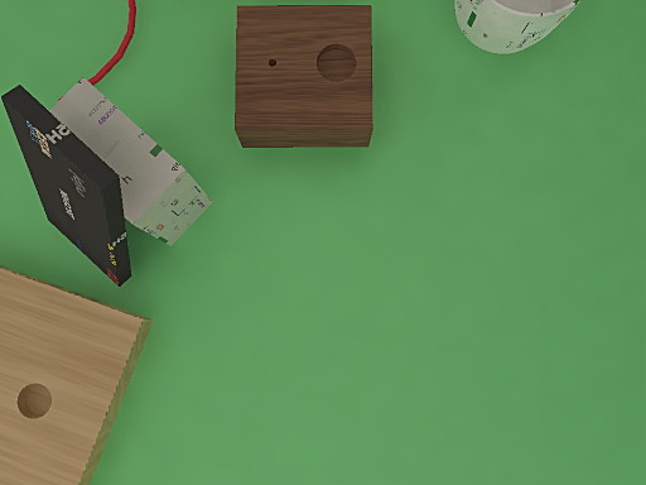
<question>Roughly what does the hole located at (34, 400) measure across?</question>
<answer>2.2 centimetres</answer>
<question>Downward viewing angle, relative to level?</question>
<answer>82°</answer>
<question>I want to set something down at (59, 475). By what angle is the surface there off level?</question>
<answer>0°</answer>
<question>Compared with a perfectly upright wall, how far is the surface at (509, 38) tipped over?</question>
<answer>5°</answer>
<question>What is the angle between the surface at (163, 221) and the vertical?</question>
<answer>0°</answer>
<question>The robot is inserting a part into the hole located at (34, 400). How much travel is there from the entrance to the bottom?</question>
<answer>1.3 centimetres</answer>
